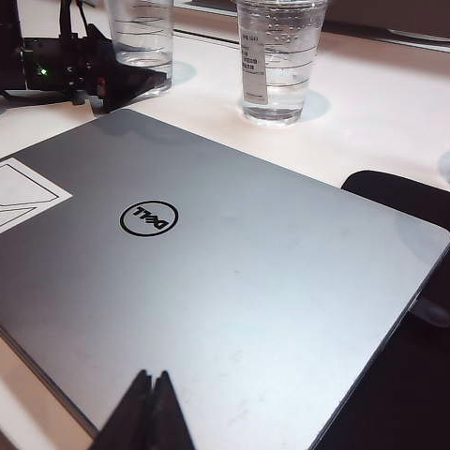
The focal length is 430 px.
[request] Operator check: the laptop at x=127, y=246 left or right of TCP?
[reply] left
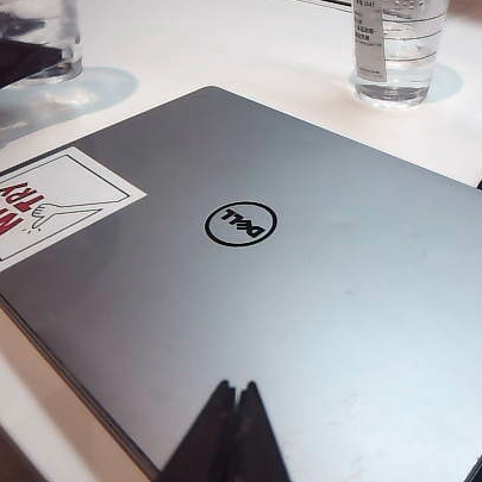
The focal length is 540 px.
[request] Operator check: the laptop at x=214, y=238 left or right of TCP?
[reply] left
